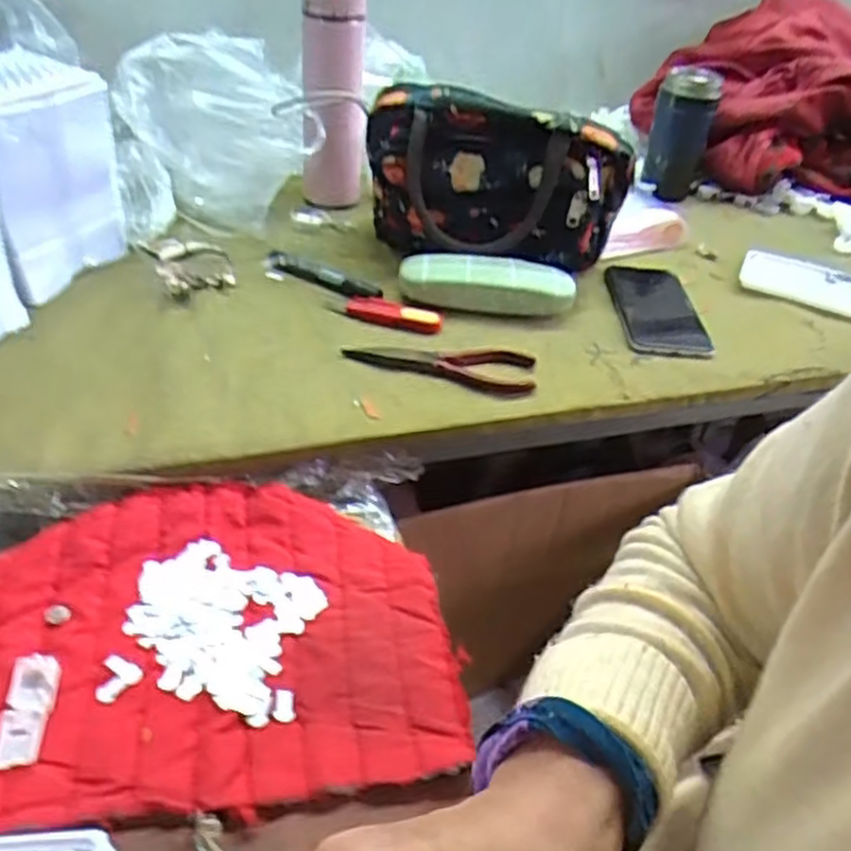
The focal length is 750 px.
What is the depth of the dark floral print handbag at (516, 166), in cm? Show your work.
Opposite edges: (366, 154), (632, 181)
True span ≈ 25.4 cm
Apparent span = √((632 - 366)² + (181 - 154)²) = 267 px
Distance from the camera = focal length · true span / apparent span = 750 · 25.4 / 267 = 71.3 cm
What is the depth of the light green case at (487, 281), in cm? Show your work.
Opposite edges: (398, 276), (576, 294)
True span ≈ 16.5 cm
Apparent span = √((576 - 398)² + (294 - 276)²) = 179 px
Distance from the camera = focal length · true span / apparent span = 750 · 16.5 / 179 = 69.1 cm
